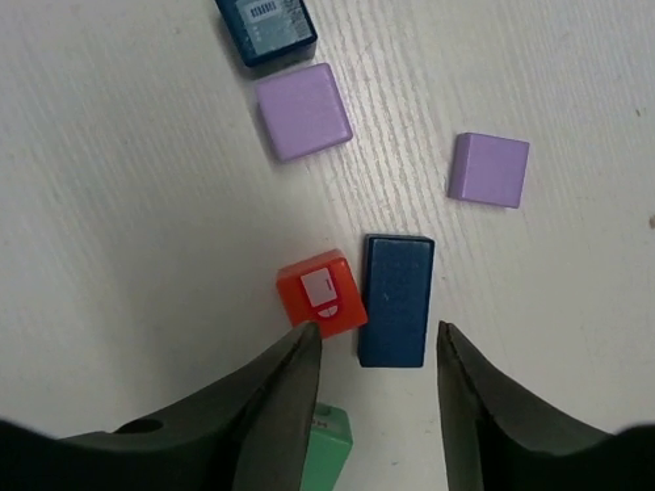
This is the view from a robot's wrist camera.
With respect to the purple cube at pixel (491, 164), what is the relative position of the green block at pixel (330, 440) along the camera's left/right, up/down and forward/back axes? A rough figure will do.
Left 7cm, down 12cm, back 1cm.

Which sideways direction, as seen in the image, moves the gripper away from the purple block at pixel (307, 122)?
Right.

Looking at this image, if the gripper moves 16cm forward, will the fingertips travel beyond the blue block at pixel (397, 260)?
Yep.

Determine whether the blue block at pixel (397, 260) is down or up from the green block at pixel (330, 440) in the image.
Up.

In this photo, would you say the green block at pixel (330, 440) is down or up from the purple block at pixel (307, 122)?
Down.

